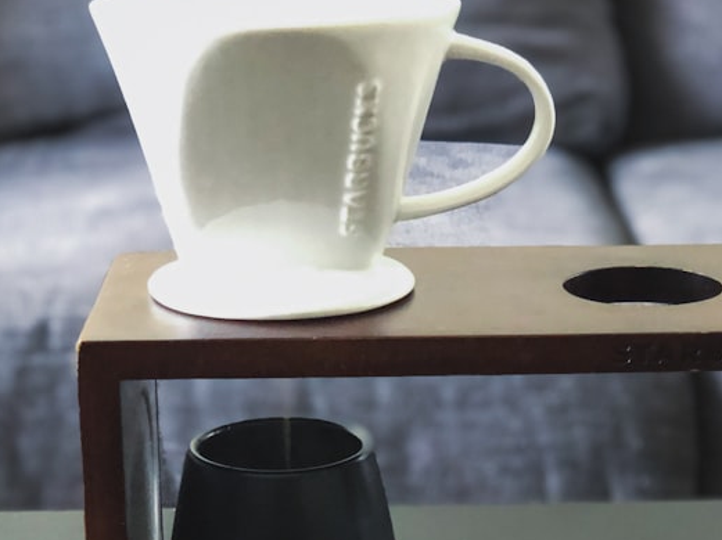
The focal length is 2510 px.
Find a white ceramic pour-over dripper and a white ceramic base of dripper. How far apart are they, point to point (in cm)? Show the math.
White ceramic pour-over dripper: pixel (294, 132), depth ~ 85.8 cm
White ceramic base of dripper: pixel (277, 290), depth ~ 88.4 cm
Offset across the image ~ 5.3 cm
Depth offset = 88.4 - 85.8 = 2.6 cm
Total distance = sqrt(offset across the image**2 + depth offset**2) = sqrt(5.3**2 + 2.6**2) = 5.9 cm
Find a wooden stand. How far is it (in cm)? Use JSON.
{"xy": [517, 339], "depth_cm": 85.3}
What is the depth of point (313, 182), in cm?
87.4
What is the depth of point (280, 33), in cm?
83.2
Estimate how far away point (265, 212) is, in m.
0.879
